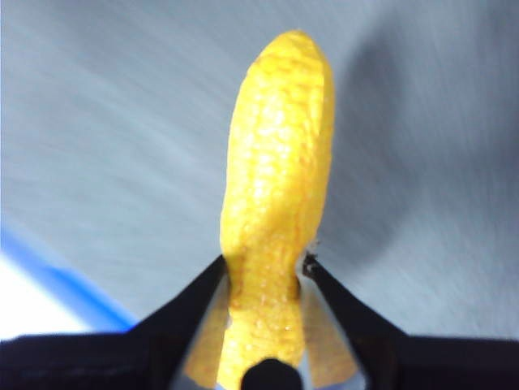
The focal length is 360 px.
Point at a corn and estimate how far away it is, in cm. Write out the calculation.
Position in the image: (276, 162)
Edges: (223, 206), (321, 216)
Size in pixels = sqrt((321 - 223)**2 + (216 - 206)**2) = 99 px
Real size ~ 3.2 cm
Distance from the camera = focal length * real size / size in pixels = 360 * 3.2 / 99 = 11.6 cm
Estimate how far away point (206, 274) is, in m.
0.111
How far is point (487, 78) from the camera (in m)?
0.183
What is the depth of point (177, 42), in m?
0.212
